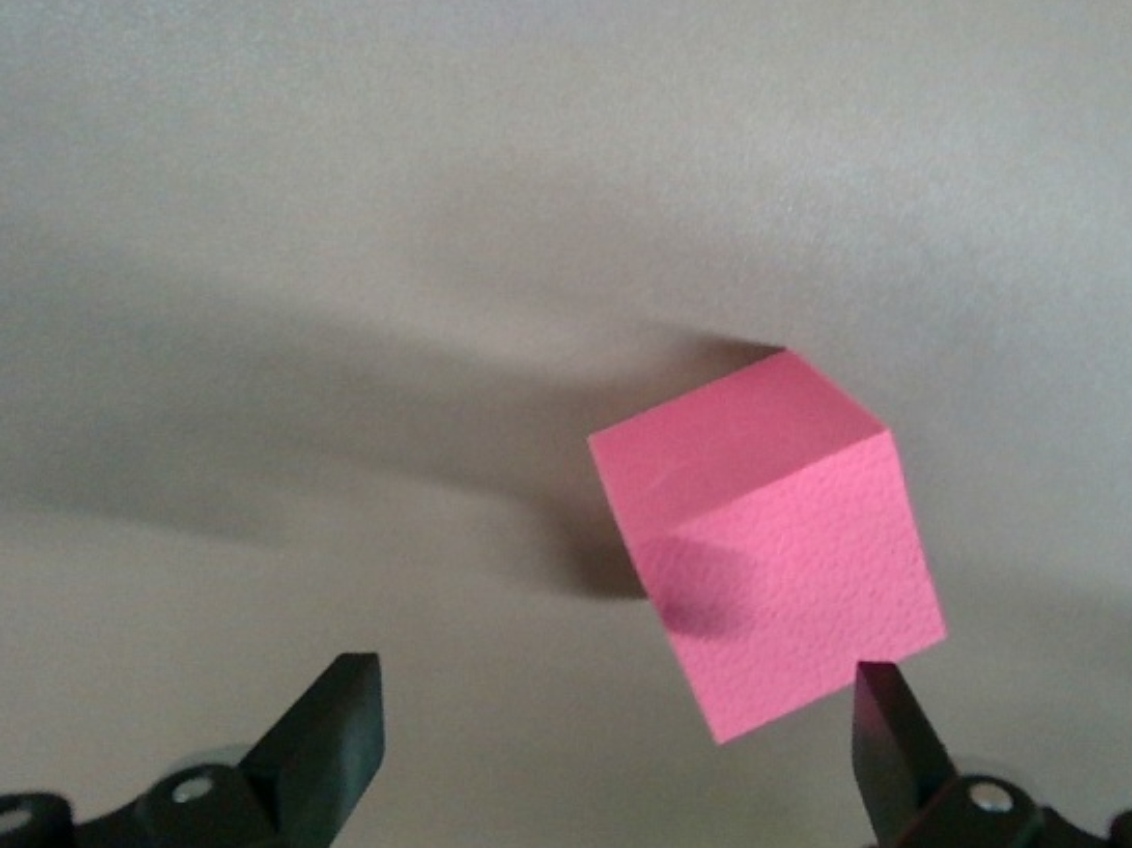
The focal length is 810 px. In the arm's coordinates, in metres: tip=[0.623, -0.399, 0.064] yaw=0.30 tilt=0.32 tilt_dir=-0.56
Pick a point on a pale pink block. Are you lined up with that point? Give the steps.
Pale pink block: pixel (757, 496)
Spot straight below the gripper: (580, 541)
Error right in the picture: about 0.032 m
Error up in the picture: about 0.037 m
Picture right, in the arm's axes = (cos(yaw), sin(yaw)) = (cos(0.30), sin(0.30)) = (0.955, 0.296)
Picture up, in the arm's axes = (-sin(yaw), cos(yaw)) = (-0.296, 0.955)
Move = error right * picture right + error up * picture up = 0.032 * (0.955, 0.296) + 0.037 * (-0.296, 0.955) = (0.020, 0.045) m
New position = tip + move = (0.623, -0.399) + (0.020, 0.045) = (0.643, -0.354) m
Distance to move = sqrt(0.020^2 + 0.045^2) = 0.049 m
Lined up (within 0.02 m)? 0.049 >= 0.02, so no
